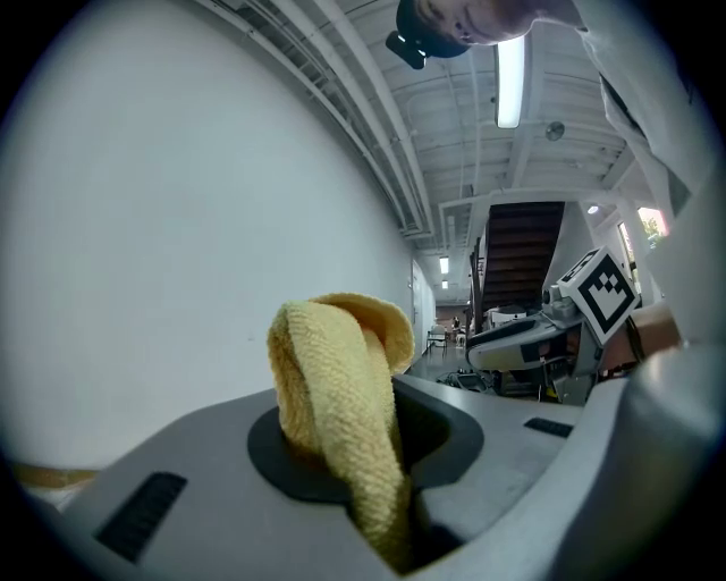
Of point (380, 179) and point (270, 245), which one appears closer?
point (270, 245)

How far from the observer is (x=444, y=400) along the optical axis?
64 millimetres

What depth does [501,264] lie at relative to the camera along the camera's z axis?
7.952 feet

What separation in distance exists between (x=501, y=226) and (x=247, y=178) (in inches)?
116.07

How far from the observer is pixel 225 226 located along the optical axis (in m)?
0.494

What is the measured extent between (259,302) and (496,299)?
3.789 metres

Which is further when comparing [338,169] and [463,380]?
[463,380]

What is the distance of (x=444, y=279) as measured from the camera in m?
4.163

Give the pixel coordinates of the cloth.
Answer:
[339, 397]

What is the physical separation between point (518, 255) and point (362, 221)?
2639mm

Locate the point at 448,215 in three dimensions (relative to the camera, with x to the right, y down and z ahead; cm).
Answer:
(123.9, -109.4, 220.5)

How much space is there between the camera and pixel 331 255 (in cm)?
104.2

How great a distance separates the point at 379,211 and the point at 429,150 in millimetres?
878

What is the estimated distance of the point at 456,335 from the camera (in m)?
4.731

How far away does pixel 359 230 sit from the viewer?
1.373 meters

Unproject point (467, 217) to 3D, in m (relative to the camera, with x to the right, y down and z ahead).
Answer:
(1.640, -1.147, 2.309)

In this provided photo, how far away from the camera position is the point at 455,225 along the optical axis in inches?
99.38

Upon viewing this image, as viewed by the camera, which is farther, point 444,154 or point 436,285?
point 436,285
